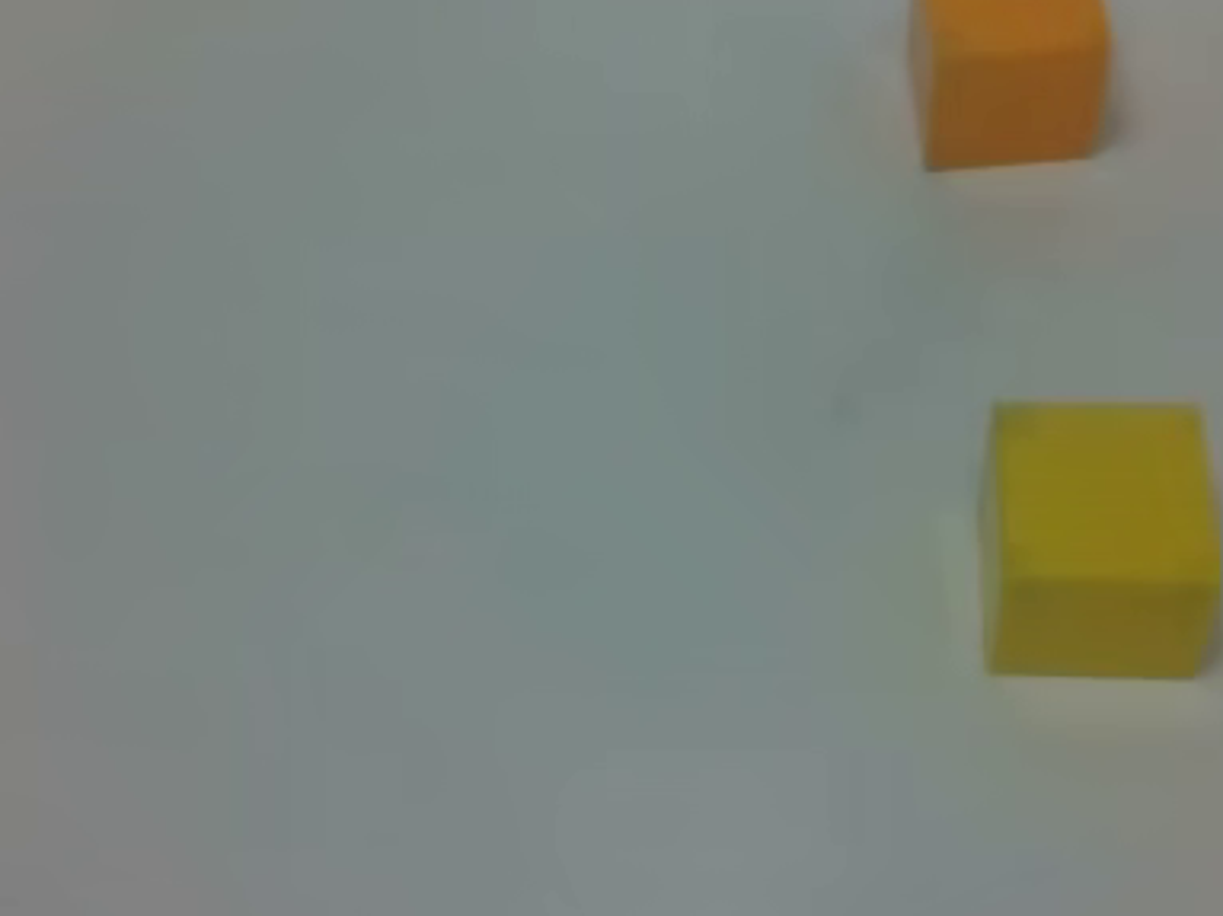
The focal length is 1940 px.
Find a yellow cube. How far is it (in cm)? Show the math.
Position in the image: (1100, 509)
Edges: (1101, 406), (1101, 675)
Size in pixels = 675 − 406 = 269 px
Physical size ≈ 5.0 cm
Depth = focal length × physical size / size in pixels = 1940 × 5.0 / 269 = 36.1 cm
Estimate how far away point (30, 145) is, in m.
0.457
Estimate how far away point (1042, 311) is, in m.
0.422
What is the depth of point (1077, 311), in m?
0.422
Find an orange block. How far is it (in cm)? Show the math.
Position in the image: (1007, 4)
Edges: (910, 55), (1111, 38)
Size in pixels = √((1111 − 910)² + (55 − 38)²) = 202 px
Physical size ≈ 4.4 cm
Depth = focal length × physical size / size in pixels = 1940 × 4.4 / 202 = 42.3 cm
